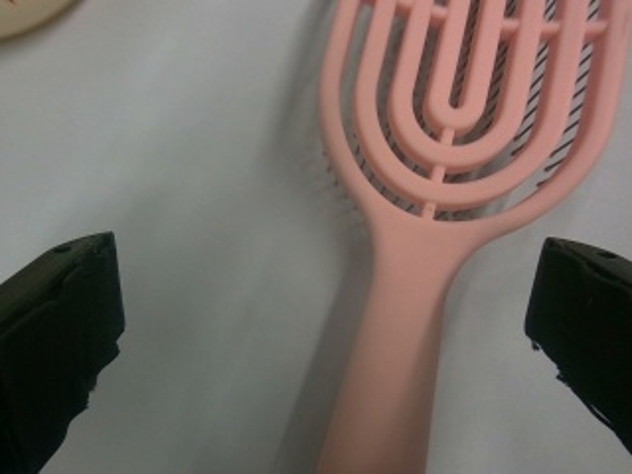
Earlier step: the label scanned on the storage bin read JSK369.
Under 3.7 centimeters from the camera, point (546, 265)? No
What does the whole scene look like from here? A pink hairbrush rests on a plain, light grey-white surface, with its openwork head at the top of the view and its handle running down toward the bottom. Dark gripper fingers reach in from the left and right edges. Part of a cream or beige object with a rounded edge shows in the upper left corner.
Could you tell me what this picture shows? A pink vented hairbrush with dark bristles lies on a pale surface, between two dark gripper fingers.
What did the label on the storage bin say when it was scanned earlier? The storage bin's label read JSK369.
farther from camera: point (559, 295) than point (500, 56)? No
